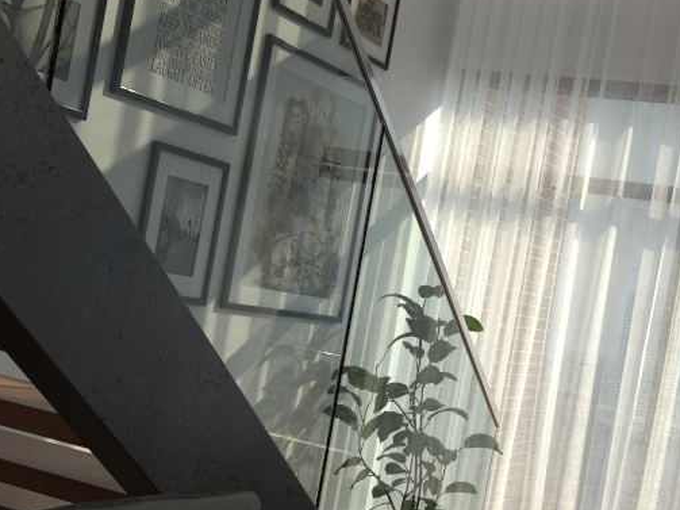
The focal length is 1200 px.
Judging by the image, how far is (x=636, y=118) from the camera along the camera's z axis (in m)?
5.01

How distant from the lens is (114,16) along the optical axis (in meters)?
1.95

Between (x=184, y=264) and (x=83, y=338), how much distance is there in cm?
32

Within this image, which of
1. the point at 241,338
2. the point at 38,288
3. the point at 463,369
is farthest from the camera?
the point at 463,369

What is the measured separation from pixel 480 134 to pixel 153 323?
3481 millimetres

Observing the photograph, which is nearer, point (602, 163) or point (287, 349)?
point (287, 349)

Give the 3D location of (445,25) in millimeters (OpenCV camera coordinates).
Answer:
(488, -1057, 5551)

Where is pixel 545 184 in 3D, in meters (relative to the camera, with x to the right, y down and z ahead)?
(0.91, -0.31, 5.29)

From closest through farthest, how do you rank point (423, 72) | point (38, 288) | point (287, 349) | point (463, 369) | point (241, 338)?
point (38, 288) → point (241, 338) → point (287, 349) → point (463, 369) → point (423, 72)

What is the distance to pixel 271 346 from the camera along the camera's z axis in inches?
97.5

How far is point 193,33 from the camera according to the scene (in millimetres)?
2127

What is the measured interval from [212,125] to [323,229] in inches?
18.5

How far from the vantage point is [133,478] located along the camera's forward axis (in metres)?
2.14

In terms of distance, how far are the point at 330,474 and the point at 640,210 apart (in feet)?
8.98

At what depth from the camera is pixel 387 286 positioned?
9.47 feet

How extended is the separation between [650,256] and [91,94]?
135 inches

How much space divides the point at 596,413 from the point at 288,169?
9.49ft

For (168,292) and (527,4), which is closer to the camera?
(168,292)

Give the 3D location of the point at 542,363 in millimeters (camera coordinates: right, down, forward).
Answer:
(887, 473, 5180)

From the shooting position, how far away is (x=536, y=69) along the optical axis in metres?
5.25

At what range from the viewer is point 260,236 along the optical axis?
2388 millimetres

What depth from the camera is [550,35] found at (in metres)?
5.26

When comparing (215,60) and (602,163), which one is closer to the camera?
(215,60)
